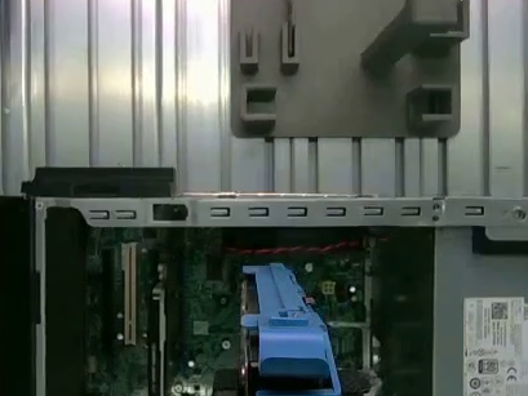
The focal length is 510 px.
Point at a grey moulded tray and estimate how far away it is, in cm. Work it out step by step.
Position in the image: (350, 17)
Endpoints: (231, 12), (467, 12)
Size in pixels = 467 − 231 = 236 px
True size ≈ 20.2 cm
Depth = focal length × true size ÷ size in pixels = 510 × 20.2 ÷ 236 = 43.7 cm
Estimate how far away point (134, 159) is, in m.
0.466
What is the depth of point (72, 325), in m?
0.384
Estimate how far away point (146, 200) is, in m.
0.292
